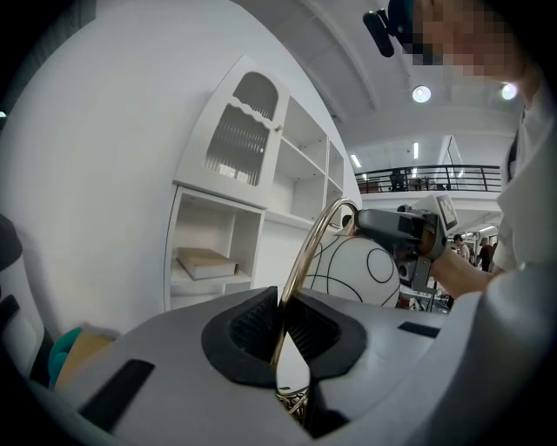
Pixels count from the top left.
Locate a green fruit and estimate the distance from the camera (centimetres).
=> no green fruit in view
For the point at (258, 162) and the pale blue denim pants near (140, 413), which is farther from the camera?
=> no pale blue denim pants in view
Estimate, in the real 3D scene, the distance from the point at (232, 280) to the point at (211, 144). Use centimetres.
=> 41.5
Which one is less deep in the scene, the point at (341, 125) or the point at (273, 110)?
=> point at (273, 110)
Point to a gold stem, then give the depth in centimetres.
=> (312, 245), 9.8 cm
